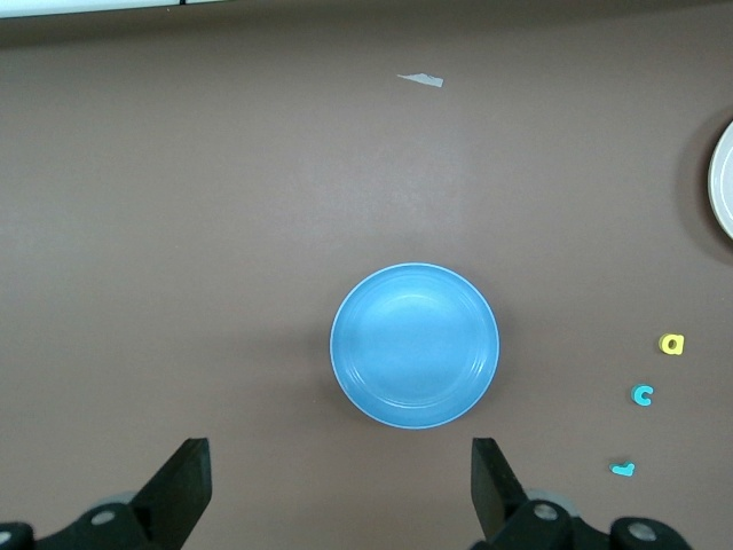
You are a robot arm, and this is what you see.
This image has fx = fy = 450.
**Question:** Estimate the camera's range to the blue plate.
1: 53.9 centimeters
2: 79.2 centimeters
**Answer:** 1

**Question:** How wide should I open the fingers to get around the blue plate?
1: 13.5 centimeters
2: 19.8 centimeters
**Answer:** 2

